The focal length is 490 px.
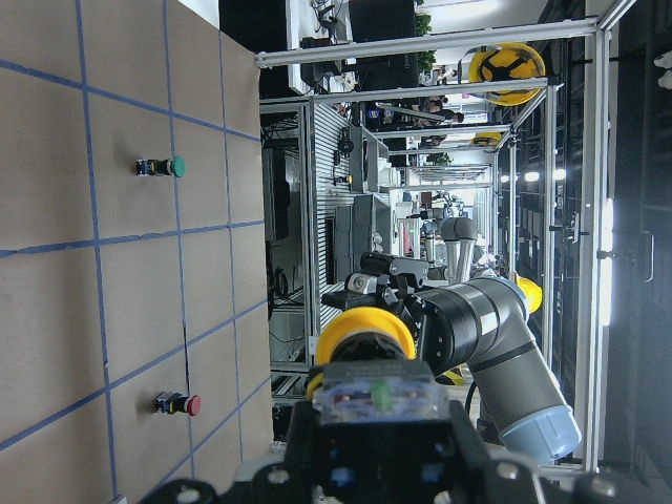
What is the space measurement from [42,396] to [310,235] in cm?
149.7

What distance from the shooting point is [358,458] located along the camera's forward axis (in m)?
0.124

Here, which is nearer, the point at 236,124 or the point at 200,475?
the point at 200,475

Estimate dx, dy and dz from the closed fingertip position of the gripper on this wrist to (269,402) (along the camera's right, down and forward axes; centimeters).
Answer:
(-22.8, 40.4, 135.0)

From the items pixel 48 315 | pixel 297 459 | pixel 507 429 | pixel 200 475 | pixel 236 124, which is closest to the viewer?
pixel 297 459

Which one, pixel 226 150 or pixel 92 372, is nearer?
pixel 92 372

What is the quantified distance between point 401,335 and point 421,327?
0.199 m

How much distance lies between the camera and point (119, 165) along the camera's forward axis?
0.827m

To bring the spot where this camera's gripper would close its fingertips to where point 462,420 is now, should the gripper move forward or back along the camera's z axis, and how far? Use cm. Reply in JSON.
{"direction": "back", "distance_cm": 2.1}

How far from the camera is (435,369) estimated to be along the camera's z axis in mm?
398

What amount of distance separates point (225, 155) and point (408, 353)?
44.13 inches

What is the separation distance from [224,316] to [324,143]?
1243mm

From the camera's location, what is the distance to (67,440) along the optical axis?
715 mm

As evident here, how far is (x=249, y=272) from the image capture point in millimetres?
1365

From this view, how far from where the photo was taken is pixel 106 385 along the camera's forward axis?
0.798m

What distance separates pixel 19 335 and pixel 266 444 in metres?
0.990

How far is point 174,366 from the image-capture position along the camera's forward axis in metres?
0.994

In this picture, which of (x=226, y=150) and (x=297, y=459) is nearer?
(x=297, y=459)

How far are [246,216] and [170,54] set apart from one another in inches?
18.78

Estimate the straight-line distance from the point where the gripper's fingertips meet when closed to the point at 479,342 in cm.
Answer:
30.5

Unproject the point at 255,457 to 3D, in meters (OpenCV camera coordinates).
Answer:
(-0.239, 0.585, 1.400)

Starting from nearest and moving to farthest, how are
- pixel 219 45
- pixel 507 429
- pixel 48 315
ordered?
1. pixel 507 429
2. pixel 48 315
3. pixel 219 45

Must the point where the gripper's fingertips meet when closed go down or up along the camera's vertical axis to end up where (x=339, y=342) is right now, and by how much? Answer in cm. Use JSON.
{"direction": "up", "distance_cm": 2.5}

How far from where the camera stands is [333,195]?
2384mm

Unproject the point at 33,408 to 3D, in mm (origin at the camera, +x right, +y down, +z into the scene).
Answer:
(-413, 209, 655)

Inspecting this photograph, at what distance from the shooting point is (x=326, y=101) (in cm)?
206.5

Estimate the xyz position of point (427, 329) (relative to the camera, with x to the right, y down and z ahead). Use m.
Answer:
(0.072, 0.061, 0.393)
